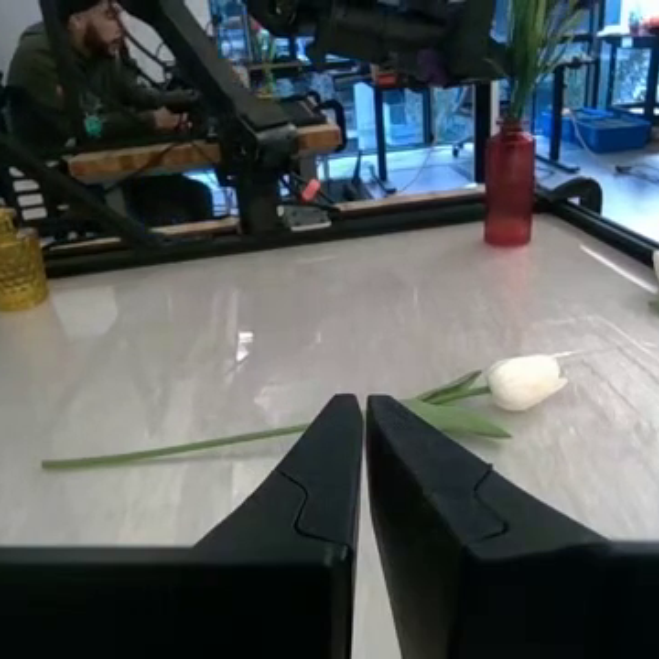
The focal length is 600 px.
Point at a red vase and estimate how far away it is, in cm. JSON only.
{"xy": [507, 185], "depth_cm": 64.2}
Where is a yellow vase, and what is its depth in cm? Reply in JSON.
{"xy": [2, 264], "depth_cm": 61.6}
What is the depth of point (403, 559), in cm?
8.0
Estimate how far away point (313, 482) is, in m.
0.071
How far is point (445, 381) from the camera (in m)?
0.423
